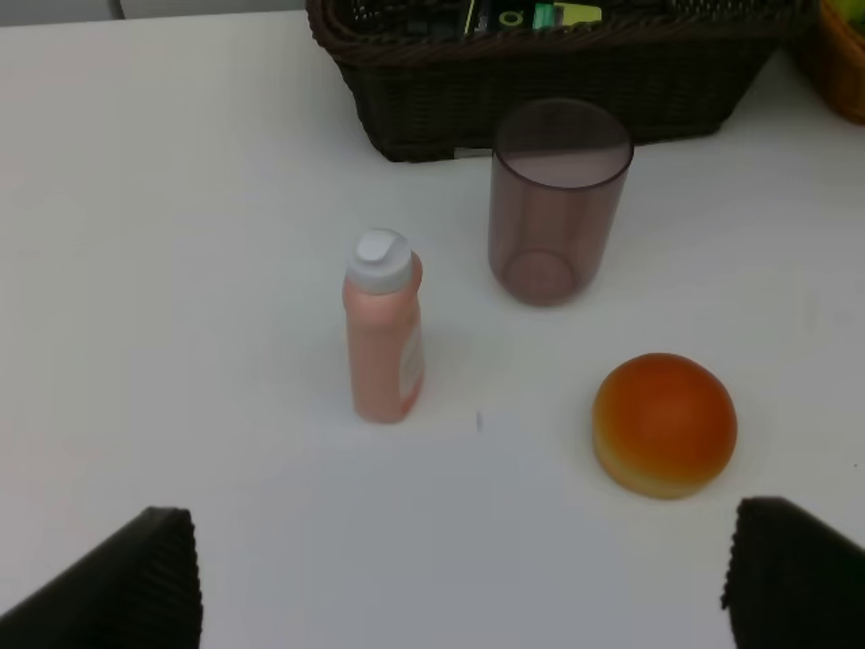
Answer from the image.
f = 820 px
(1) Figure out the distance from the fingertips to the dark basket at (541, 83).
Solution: Roughly 405 mm.
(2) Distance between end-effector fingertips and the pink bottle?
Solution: Roughly 232 mm.
